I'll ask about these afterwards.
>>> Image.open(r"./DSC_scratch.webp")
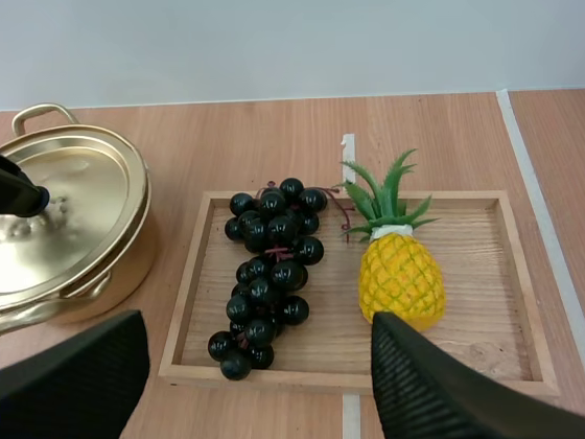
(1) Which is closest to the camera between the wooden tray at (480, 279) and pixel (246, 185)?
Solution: The wooden tray at (480, 279).
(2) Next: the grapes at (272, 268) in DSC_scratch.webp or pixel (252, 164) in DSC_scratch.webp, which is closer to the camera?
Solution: The grapes at (272, 268) in DSC_scratch.webp.
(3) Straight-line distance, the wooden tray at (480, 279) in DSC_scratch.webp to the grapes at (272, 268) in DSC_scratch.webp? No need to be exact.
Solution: ~16 centimeters.
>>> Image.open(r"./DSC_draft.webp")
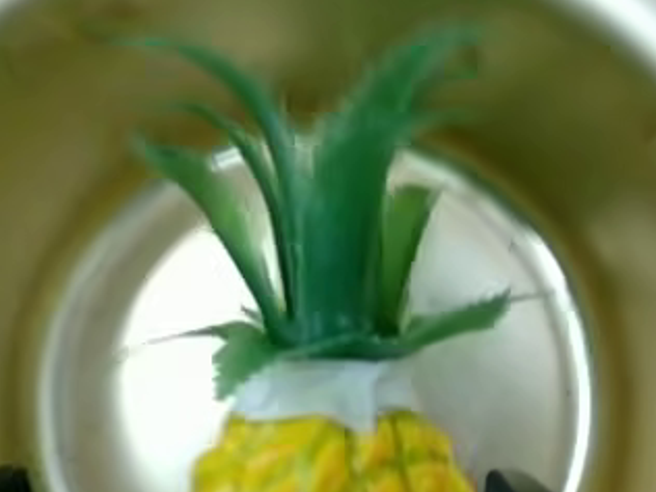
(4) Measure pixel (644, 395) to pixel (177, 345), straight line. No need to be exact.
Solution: ~9 centimeters.
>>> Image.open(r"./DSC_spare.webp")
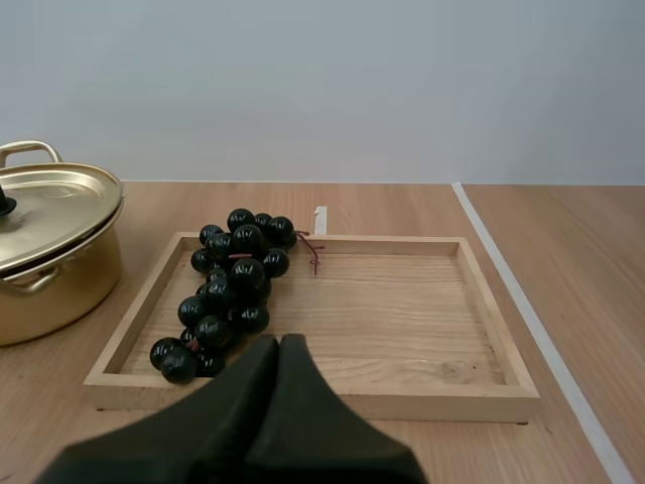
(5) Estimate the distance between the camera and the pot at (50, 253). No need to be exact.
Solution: ~24 centimeters.
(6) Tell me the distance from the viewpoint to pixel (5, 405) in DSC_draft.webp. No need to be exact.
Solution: ~16 centimeters.
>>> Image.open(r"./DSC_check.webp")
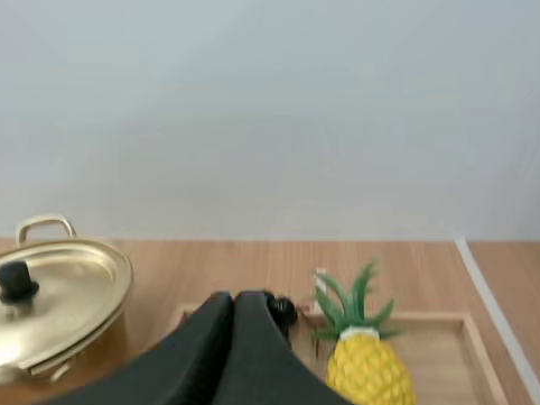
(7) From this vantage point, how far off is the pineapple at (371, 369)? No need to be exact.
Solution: ~27 centimeters.
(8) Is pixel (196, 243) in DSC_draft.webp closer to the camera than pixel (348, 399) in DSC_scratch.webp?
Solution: Yes.
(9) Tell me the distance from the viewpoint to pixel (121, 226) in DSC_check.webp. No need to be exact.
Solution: ~55 centimeters.
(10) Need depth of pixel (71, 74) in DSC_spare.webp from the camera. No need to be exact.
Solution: ~41 centimeters.
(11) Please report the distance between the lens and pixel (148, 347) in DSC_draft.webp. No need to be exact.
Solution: ~16 centimeters.
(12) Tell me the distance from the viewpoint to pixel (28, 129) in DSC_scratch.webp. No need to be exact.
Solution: ~48 centimeters.
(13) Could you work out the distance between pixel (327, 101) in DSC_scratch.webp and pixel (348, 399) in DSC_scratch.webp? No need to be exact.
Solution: ~31 centimeters.
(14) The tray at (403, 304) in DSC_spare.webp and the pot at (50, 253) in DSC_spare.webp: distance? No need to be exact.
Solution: ~24 centimeters.
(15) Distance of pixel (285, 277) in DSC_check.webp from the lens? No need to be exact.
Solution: ~47 centimeters.
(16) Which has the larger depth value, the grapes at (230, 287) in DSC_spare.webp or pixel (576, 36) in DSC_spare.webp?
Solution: Pixel (576, 36) in DSC_spare.webp.
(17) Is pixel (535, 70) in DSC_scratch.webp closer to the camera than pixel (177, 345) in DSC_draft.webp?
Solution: No.
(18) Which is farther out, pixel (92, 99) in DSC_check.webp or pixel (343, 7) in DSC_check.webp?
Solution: Pixel (92, 99) in DSC_check.webp.
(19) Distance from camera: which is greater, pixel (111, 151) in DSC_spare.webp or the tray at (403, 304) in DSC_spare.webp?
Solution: Pixel (111, 151) in DSC_spare.webp.
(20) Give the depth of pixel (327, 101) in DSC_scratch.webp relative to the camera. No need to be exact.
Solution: ~45 centimeters.
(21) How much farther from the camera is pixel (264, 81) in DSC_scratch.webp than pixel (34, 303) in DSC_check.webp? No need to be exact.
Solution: 10 centimeters.
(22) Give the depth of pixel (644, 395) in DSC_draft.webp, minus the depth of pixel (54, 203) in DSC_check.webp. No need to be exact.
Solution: -39 centimeters.
